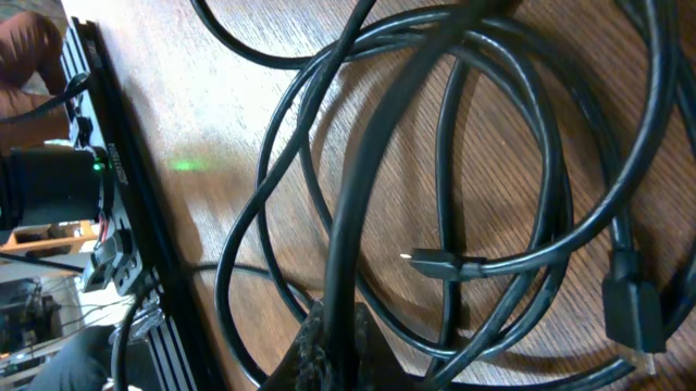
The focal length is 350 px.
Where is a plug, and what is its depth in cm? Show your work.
Position in the image: (629, 292)
Opposite edges: (624, 251), (639, 369)
Span in pixels = sqrt((639 - 624)**2 + (369 - 251)**2) = 119 px
Actual span ~ 3.6 cm
Depth = focal length * actual span / span in pixels = 350 * 3.6 / 119 = 10.6 cm
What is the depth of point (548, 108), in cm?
11.2
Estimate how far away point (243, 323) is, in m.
0.244
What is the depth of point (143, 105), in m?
0.328
